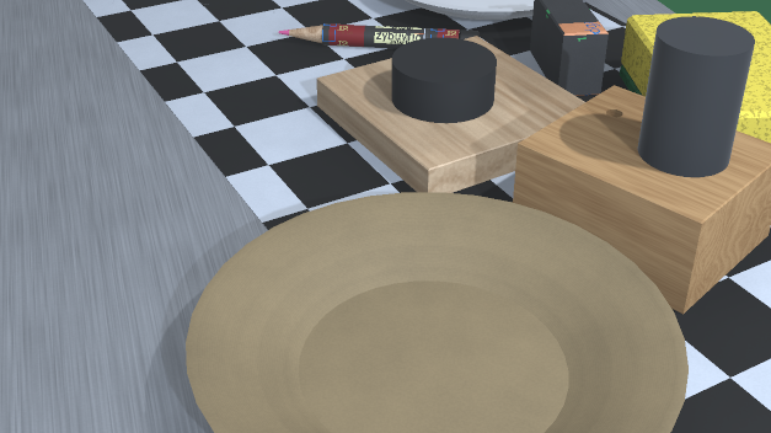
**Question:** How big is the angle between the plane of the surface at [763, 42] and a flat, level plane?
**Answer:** 0 degrees.

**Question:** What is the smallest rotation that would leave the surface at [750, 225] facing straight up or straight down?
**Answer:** 90 degrees.

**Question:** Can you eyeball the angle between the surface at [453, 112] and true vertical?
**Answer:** 0 degrees.

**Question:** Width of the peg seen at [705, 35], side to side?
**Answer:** 32 mm.

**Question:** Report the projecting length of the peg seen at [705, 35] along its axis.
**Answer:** 46 mm.

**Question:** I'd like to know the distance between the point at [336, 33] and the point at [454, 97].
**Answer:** 118 mm.

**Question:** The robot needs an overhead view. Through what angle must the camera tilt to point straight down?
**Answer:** 55 degrees.

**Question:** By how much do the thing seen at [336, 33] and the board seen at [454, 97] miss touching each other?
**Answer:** 7 mm.

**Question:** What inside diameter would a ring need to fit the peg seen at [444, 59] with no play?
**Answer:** 45 mm.

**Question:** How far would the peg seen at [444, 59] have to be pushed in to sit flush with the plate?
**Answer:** 19 mm.

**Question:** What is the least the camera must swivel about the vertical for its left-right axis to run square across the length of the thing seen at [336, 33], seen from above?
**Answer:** 84 degrees.

